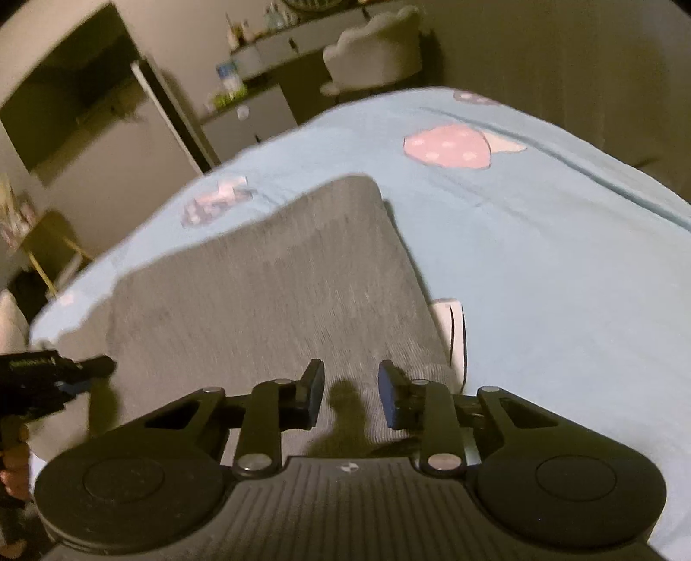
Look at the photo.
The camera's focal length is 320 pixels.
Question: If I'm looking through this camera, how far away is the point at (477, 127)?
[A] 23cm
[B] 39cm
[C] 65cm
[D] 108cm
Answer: B

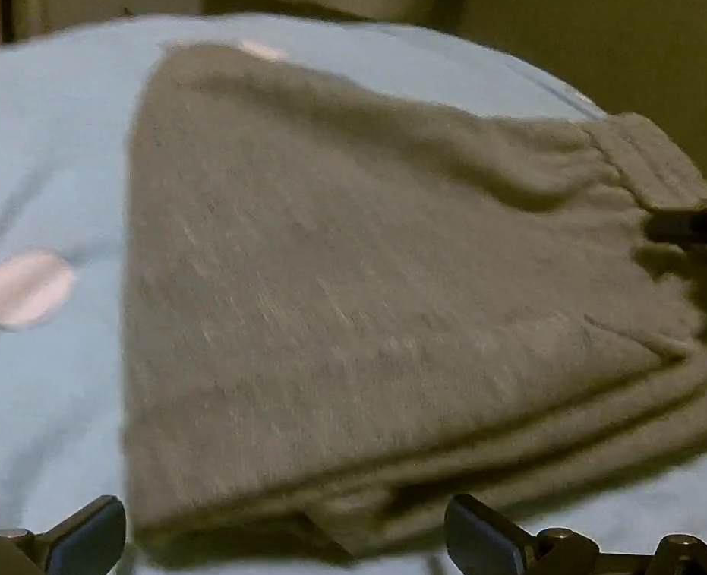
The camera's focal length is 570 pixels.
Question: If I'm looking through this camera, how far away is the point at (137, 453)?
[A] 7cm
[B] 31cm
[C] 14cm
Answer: C

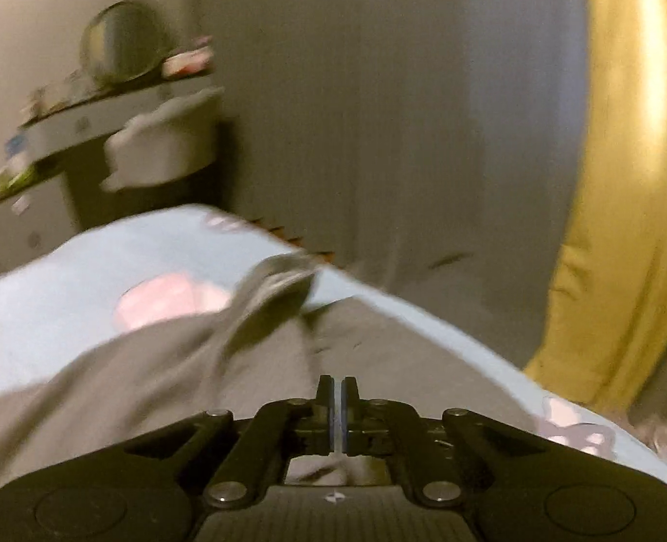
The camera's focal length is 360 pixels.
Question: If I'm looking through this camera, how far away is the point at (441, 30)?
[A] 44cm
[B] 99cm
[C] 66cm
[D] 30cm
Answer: C

